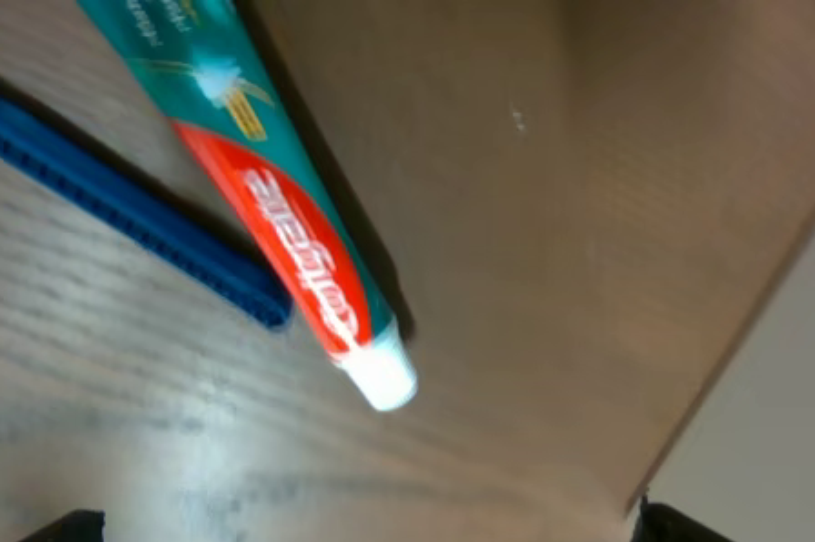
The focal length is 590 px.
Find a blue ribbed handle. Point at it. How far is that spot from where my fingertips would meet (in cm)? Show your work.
Where the fingertips would meet: pixel (351, 537), depth ≈ 9.5 cm
Blue ribbed handle: pixel (28, 144), depth ≈ 13.8 cm
Forward = object depth - fingertip depth = 13.8 - 9.5 = 4.3 cm
Right of the fingertips ≈ -7.7 cm
Down from the fingertips ≈ -7.7 cm
Distance = √(forward² + right² + down²) = √(4.3² + (-7.7)² + (-7.7)²) = 11.7 cm
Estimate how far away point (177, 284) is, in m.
0.17
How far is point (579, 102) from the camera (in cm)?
16.0
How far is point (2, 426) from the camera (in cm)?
17.8
